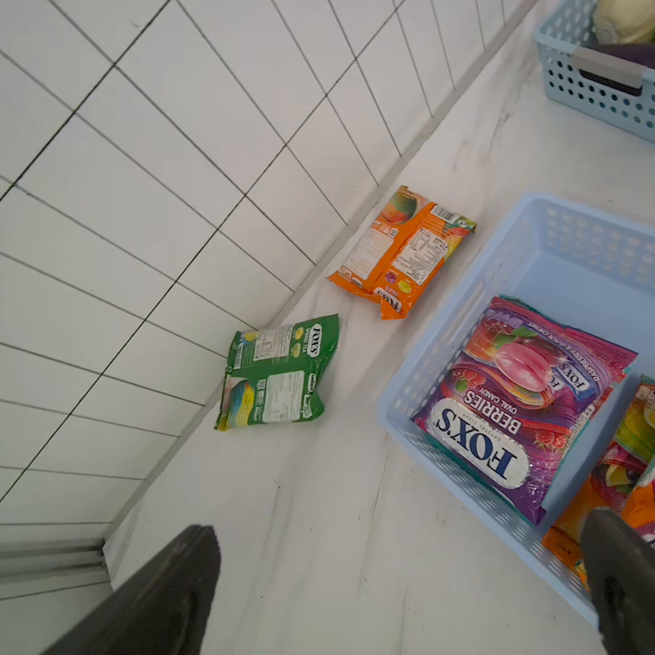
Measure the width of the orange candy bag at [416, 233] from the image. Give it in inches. 5.6 in.
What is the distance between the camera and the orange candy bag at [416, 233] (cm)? 45.5 cm.
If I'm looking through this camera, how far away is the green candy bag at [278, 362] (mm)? 475 mm.
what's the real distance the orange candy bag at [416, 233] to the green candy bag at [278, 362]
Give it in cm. 23.4 cm.
